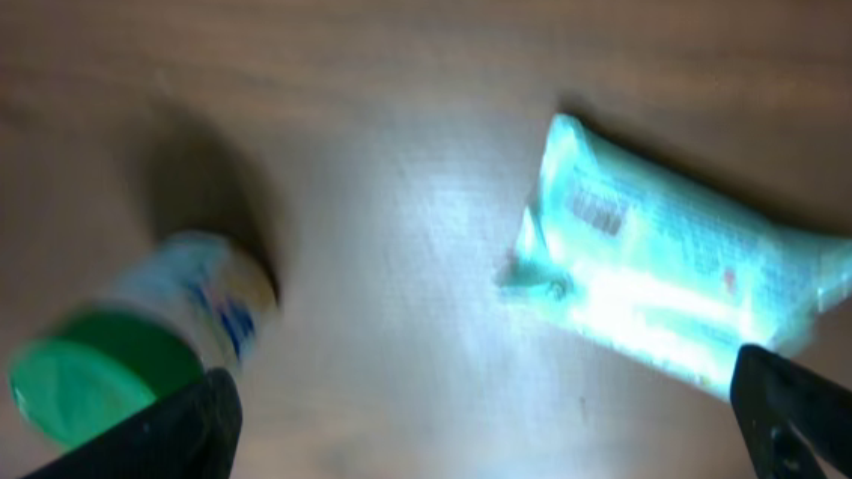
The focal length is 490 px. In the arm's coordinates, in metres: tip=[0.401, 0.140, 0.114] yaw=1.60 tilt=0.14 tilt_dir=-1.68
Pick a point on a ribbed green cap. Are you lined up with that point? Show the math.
Ribbed green cap: pixel (110, 363)
Going straight down, the gripper lands at: (514, 184)
Error right in the image ≈ -0.136 m
Error up in the image ≈ -0.047 m
Image right, in the arm's axes = (cos(yaw), sin(yaw)) = (cos(1.60), sin(1.60)) = (-0.029, 1.000)
Image up, in the arm's axes = (-sin(yaw), cos(yaw)) = (-1.000, -0.029)
Move = error right · image right + error up · image up = -0.136 · (-0.029, 1.000) + (-0.047) · (-1.000, -0.029) = (0.051, -0.135) m
Goal = tip + move = (0.401, 0.140) + (0.051, -0.135) = (0.452, 0.005) m
Length of the move = √(0.051² + (-0.135)²) = 0.144 m
Lined up (within 0.02 m)? 0.144 ≥ 0.02, so no
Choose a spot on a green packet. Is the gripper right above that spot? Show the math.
Green packet: pixel (660, 268)
Going straight down, the gripper lands at: (514, 184)
Error right in the image ≈ 0.059 m
Error up in the image ≈ -0.024 m
Image right, in the arm's axes = (cos(yaw), sin(yaw)) = (cos(1.60), sin(1.60)) = (-0.029, 1.000)
Image up, in the arm's axes = (-sin(yaw), cos(yaw)) = (-1.000, -0.029)
Move = error right · image right + error up · image up = 0.059 · (-0.029, 1.000) + (-0.024) · (-1.000, -0.029) = (0.022, 0.060) m
Goal = tip + move = (0.401, 0.140) + (0.022, 0.060) = (0.423, 0.200) m
Length of the move = √(0.022² + 0.060²) = 0.064 m
Lined up (within 0.02 m)? 0.064 ≥ 0.02, so no
